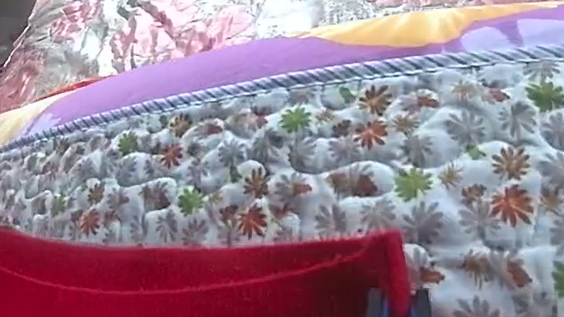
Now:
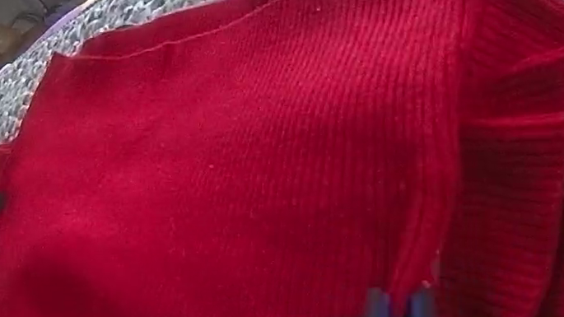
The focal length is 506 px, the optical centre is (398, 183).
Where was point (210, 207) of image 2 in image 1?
out of view
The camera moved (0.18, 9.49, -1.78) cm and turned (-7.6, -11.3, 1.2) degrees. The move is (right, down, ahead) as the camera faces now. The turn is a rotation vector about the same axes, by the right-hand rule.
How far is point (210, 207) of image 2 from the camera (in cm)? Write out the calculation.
In image 1: out of view, so can't triangulate
Depth by eye ≈ 15.4 cm
